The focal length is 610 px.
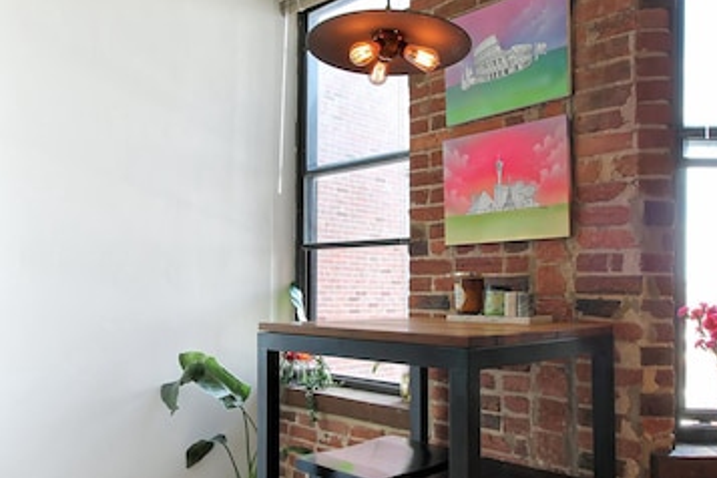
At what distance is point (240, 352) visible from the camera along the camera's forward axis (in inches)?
121

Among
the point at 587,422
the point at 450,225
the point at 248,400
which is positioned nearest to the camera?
the point at 587,422

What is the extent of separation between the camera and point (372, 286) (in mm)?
3001

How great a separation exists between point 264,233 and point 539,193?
5.13 feet

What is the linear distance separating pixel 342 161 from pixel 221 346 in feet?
3.69

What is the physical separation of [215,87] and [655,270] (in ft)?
7.15

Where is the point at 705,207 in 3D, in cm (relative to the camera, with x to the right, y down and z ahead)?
(118, -10, 208)

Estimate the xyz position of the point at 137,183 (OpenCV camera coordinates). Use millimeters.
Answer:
(-995, -242, 2746)

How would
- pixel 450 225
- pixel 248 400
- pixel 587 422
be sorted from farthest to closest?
1. pixel 248 400
2. pixel 450 225
3. pixel 587 422

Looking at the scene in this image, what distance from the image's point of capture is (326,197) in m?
3.27

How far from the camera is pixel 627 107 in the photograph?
200 cm

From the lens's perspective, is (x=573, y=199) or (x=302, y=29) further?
(x=302, y=29)

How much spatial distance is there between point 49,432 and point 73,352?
0.33m

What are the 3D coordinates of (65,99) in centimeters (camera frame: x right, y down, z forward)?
(-121, -57, 253)

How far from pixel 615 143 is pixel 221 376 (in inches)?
71.8

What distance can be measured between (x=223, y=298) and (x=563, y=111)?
5.91 ft

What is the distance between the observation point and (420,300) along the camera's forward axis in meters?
2.56

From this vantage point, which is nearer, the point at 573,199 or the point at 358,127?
the point at 573,199

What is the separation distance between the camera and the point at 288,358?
316 cm

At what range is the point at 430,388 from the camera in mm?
2405

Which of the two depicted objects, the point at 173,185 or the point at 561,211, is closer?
the point at 561,211

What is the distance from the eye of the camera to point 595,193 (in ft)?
6.73

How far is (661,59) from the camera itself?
200cm
